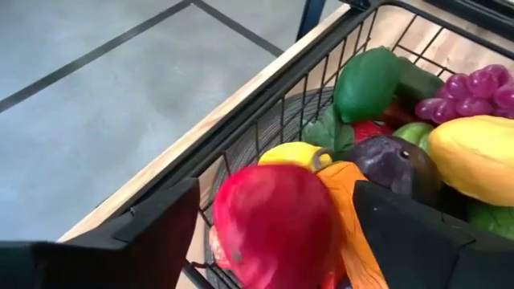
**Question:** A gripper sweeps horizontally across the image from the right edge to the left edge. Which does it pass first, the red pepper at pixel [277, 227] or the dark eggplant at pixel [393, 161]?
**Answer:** the dark eggplant

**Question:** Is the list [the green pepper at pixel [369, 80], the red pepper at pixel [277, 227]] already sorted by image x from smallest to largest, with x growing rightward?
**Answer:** no

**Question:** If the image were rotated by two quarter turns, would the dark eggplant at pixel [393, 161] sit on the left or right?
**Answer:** left

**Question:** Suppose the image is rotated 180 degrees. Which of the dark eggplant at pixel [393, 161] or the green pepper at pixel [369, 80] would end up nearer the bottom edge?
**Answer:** the green pepper

